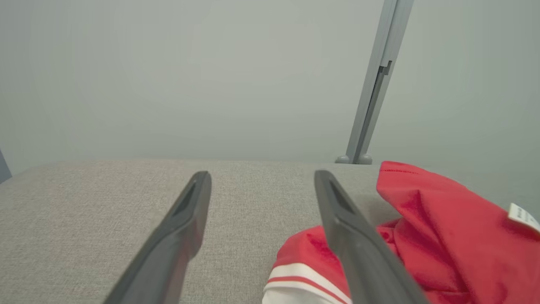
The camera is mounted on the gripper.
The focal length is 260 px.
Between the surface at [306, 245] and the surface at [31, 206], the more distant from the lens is the surface at [31, 206].
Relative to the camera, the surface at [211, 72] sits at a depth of 24.8 inches.
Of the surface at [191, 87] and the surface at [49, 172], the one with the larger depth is the surface at [191, 87].
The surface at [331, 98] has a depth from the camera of 26.7 inches.
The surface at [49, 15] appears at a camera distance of 21.6 inches.
